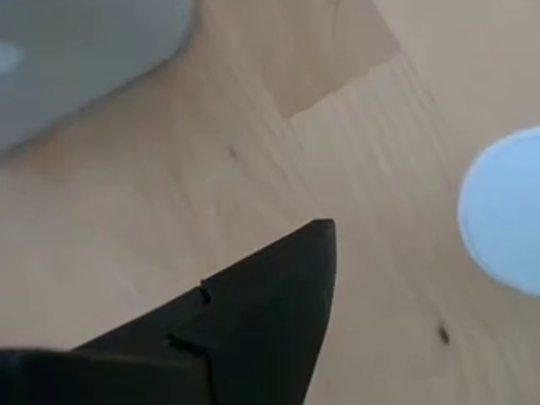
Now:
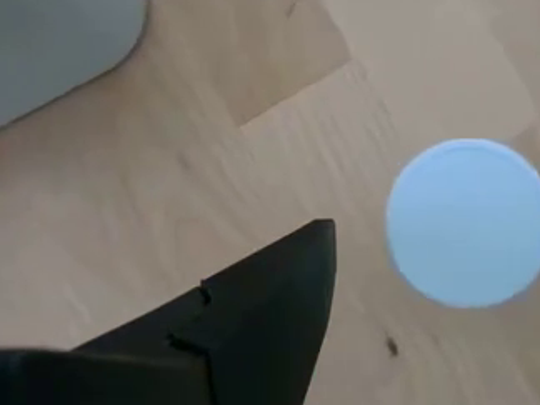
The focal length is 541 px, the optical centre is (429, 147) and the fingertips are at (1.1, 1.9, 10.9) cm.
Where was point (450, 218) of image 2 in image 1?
[531, 200]
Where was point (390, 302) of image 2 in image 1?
[445, 290]
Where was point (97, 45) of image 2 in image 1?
[148, 39]
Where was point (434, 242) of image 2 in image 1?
[514, 223]
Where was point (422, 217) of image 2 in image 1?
[502, 198]
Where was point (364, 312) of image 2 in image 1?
[415, 299]
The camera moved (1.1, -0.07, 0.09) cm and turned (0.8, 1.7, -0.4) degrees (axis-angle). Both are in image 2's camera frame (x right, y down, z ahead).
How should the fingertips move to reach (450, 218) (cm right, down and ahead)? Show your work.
Same point in image 1: (531, 200)
Lens distortion: small
Without the rotation = (531, 200) rotated by (-0.8, -1.7, 0.4) degrees = (514, 208)
Disparity in x = 514 - 450 = 64 px
Pixels from centre = 514 - 429 = 85 px
Depth = (focal length · move right - pixels from centre · move ahead) / disparity = (541 · 1.1 - 85 · 0.09) / 64 = (595.1 - 7.65) / 64 = 587.45 / 64 = 9.2 cm
Right of the camera = (x - centre x) · depth / focal length = (450 - 429) · 9.2 / 541 = 0.4 cm
Down from the camera = (y - centre y) · depth / focal length = (218 - 147) · 9.2 / 541 = 1.2 cm
From the fingertips = (right, down, depth) - fingertips = (0.4, 1.2, 9.2) - (1.1, 1.9, 10.9) = (-0.7, -0.7, -1.7) cm
Between the fingers? maybe
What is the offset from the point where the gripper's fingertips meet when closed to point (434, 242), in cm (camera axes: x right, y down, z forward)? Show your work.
Same point in image 1: (514, 223)
Lens distortion: small
Without the rotation = (514, 223) rotated by (-0.8, -1.7, 0.4) degrees = (497, 231)
Disparity in x = 497 - 434 = 63 px
Pixels from centre = 497 - 429 = 68 px
Depth = (focal length · move right - pixels from centre · move ahead) / disparity = (541 · 1.1 - 68 · 0.09) / 63 = (595.1 - 6.12) / 63 = 588.98 / 63 = 9.3 cm
Right of the camera = (x - centre x) · depth / focal length = (434 - 429) · 9.3 / 541 = 0.1 cm
Down from the camera = (y - centre y) · depth / focal length = (242 - 147) · 9.3 / 541 = 1.6 cm
From the fingertips = (right, down, depth) - fingertips = (0.1, 1.6, 9.3) - (1.1, 1.9, 10.9) = (-1.0, -0.3, -1.6) cm
Between the fingers? yes
